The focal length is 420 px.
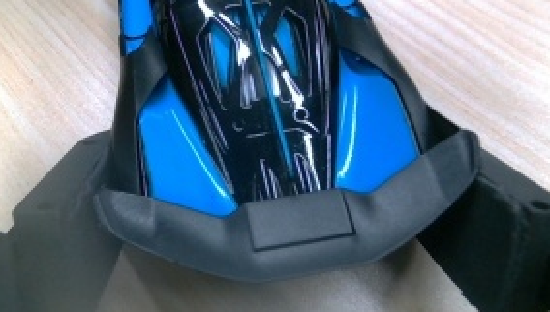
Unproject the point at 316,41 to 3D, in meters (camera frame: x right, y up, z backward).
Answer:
(0.008, 0.022, -0.080)

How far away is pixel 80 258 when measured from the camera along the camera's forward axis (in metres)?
0.066

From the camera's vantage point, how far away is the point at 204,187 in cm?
6.8

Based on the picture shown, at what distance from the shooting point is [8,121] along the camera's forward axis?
0.112 metres

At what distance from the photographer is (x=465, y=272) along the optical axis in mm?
78

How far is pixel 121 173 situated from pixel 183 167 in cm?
1.1

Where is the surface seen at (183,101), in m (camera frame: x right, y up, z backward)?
(-0.017, 0.010, -0.075)

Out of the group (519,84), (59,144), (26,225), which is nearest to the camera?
(26,225)

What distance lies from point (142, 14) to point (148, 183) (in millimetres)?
43

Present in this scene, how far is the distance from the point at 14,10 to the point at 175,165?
0.107 metres

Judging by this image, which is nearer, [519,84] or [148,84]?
[148,84]

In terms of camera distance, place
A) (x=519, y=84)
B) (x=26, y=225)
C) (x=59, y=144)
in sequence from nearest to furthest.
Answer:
(x=26, y=225), (x=59, y=144), (x=519, y=84)

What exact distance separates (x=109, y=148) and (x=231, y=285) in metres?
0.042

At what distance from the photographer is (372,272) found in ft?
0.334

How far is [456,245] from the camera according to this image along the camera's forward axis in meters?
0.079

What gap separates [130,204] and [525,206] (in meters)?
0.058

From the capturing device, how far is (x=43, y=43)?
0.410 ft

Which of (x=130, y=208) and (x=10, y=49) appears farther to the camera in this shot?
(x=10, y=49)

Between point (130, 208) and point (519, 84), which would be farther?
point (519, 84)

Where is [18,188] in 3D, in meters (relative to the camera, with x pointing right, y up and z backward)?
(-0.067, -0.009, -0.103)

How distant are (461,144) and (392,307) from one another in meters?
0.045

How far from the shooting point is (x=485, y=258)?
0.239ft

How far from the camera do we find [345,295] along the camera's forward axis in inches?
3.90
